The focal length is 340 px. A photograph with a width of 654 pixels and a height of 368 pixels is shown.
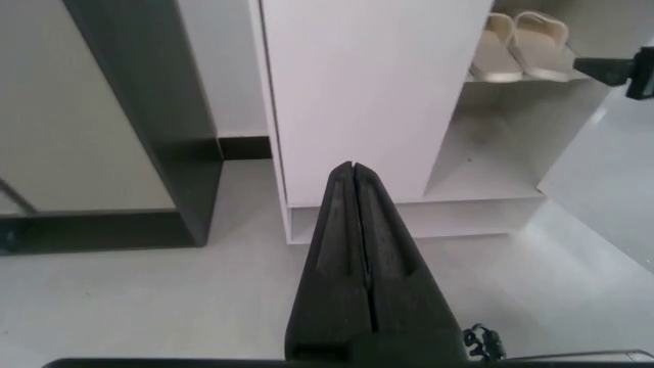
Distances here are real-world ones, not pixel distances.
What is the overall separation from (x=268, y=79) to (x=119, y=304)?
458 mm

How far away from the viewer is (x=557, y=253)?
62.6cm

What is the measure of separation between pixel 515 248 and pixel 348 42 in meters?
0.520

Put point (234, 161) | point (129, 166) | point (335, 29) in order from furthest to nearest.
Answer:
point (234, 161) > point (129, 166) > point (335, 29)

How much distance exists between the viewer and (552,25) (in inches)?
18.24

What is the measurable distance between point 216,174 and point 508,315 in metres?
0.602

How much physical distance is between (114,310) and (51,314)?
10.0 centimetres

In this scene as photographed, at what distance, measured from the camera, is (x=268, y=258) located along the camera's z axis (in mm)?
603

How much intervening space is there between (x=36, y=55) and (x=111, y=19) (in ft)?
0.251

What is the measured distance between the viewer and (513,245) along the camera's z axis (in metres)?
0.634

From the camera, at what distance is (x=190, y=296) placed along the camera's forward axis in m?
0.556

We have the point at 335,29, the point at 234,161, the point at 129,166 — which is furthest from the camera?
the point at 234,161

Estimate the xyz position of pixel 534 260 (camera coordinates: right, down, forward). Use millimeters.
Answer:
(387, 133, 617)

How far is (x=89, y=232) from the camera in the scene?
602mm

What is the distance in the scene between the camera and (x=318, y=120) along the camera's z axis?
402 millimetres

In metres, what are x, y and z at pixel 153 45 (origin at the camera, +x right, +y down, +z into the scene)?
(-0.225, -0.186, 0.431)

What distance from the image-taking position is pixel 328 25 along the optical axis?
1.033 feet

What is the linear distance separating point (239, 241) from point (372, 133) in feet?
1.111

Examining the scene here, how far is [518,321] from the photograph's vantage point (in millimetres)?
550

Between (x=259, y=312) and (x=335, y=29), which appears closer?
(x=335, y=29)

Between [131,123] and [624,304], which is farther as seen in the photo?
[624,304]

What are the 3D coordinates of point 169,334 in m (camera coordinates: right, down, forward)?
(-0.247, 0.229, 0.519)

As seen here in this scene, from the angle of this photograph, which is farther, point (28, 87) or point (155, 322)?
point (155, 322)
